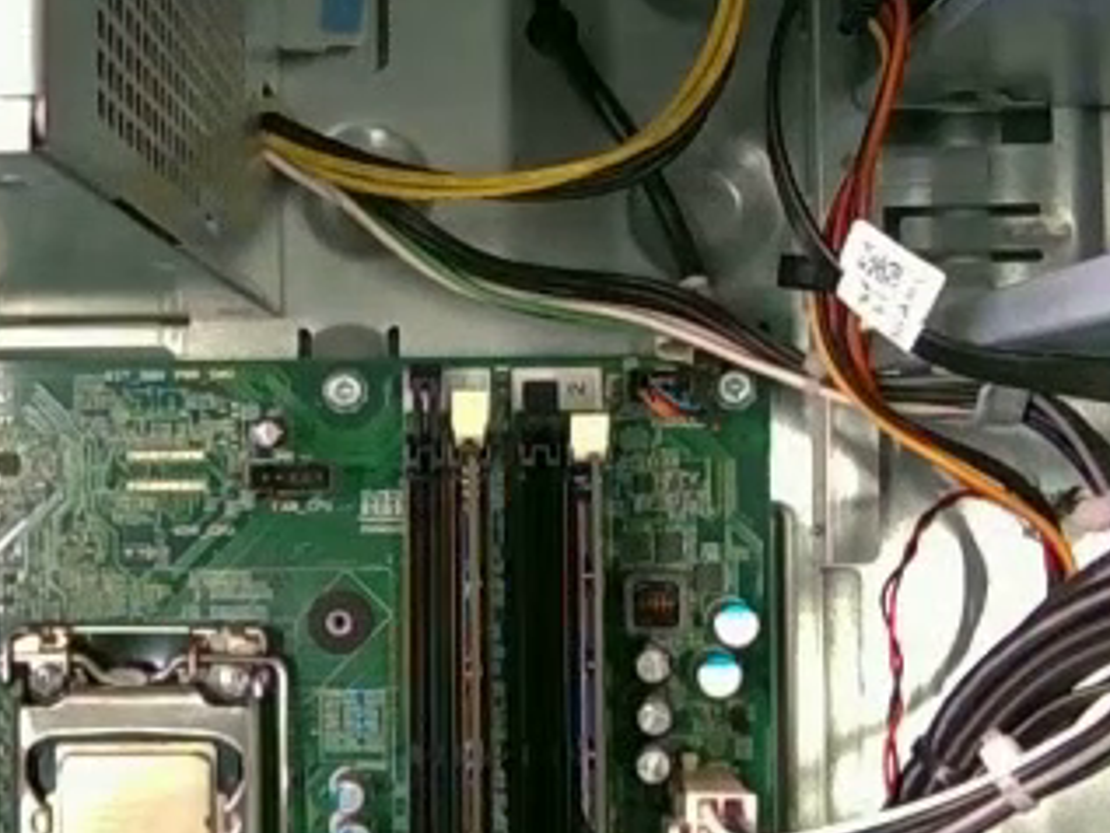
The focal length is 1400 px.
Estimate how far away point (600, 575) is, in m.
0.234
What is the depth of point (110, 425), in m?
0.265
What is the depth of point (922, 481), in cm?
26.7
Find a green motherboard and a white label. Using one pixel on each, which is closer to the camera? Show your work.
Green motherboard: pixel (22, 726), depth ≈ 25.7 cm
White label: pixel (894, 288), depth ≈ 17.7 cm
Depths: 17.7 < 25.7
Closer to the camera: white label
